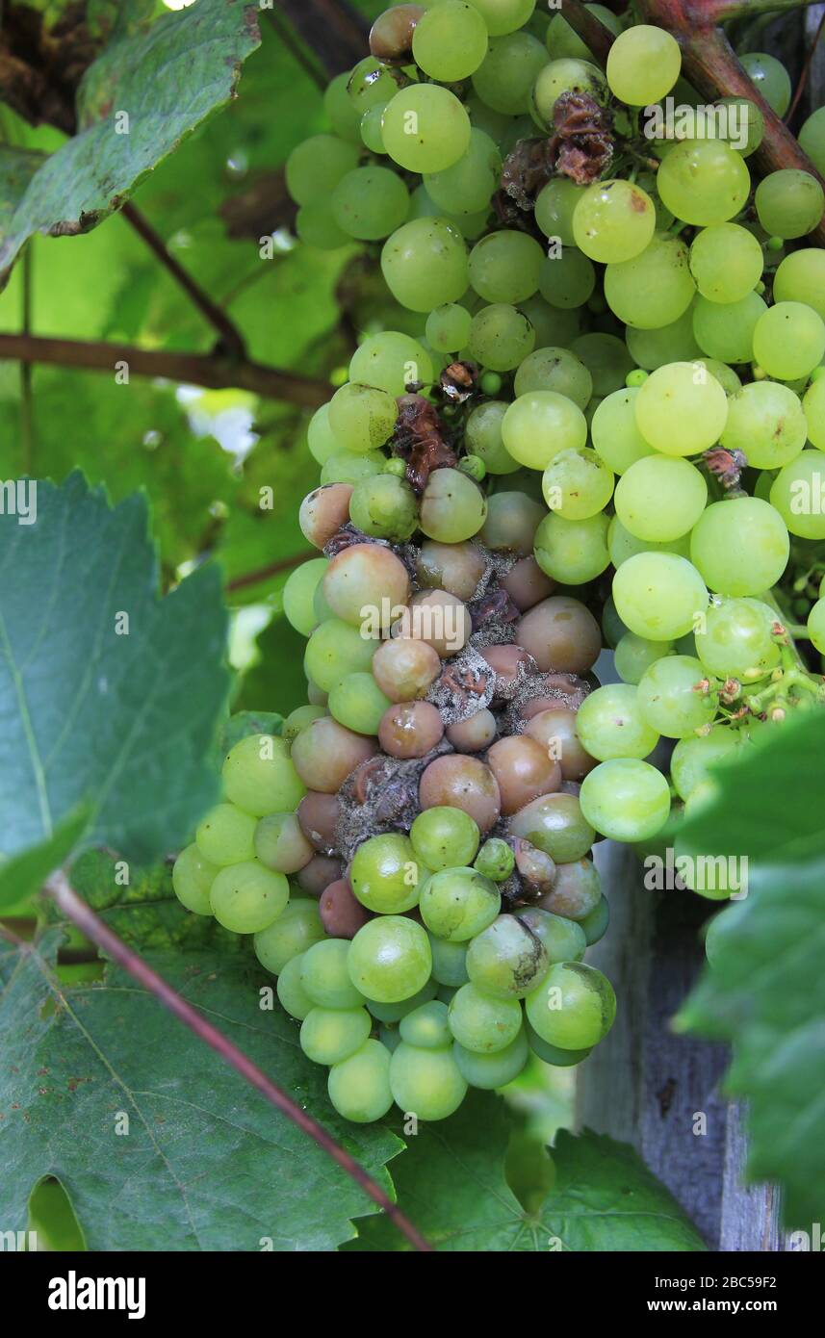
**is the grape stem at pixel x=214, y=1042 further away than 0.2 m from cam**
yes

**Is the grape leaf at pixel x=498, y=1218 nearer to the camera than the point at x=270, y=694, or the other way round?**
the grape leaf at pixel x=498, y=1218

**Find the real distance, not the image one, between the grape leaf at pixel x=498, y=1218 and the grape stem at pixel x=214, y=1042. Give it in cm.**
8.9 cm

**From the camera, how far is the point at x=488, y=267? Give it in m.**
0.337 m

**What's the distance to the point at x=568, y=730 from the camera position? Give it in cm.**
32.4 cm

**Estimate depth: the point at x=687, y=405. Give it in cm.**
30.4 cm

